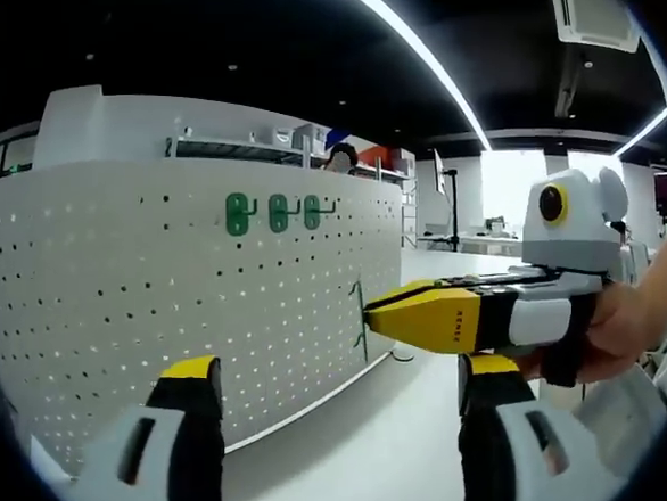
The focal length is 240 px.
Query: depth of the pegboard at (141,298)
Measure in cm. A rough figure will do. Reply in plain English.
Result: The pegboard at (141,298) sits 17 centimetres from the camera.
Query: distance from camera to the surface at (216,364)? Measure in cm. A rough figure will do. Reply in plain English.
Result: In this image, the depth of the surface at (216,364) is roughly 10 centimetres.
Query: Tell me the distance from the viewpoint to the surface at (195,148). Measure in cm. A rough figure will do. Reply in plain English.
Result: From the viewpoint of this photo, the surface at (195,148) is 192 centimetres away.
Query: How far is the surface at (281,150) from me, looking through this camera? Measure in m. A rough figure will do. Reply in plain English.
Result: The surface at (281,150) is at a depth of 2.54 metres.
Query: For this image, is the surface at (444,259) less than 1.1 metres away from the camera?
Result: Nope.
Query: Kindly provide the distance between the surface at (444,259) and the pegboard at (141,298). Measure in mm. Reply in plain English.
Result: Going straight from the surface at (444,259) to the pegboard at (141,298) covers 1710 millimetres.
